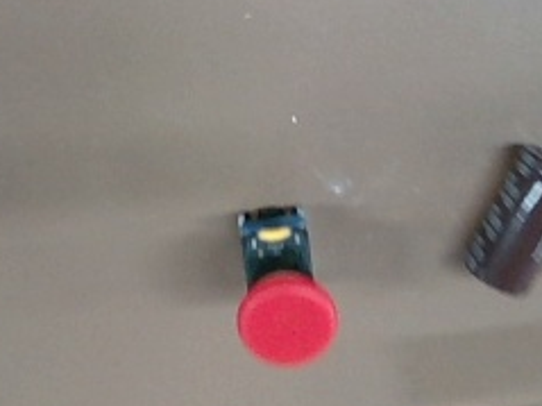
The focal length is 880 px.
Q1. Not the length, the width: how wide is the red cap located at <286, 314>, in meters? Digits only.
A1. 0.037

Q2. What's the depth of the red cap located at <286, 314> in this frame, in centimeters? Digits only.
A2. 33.9

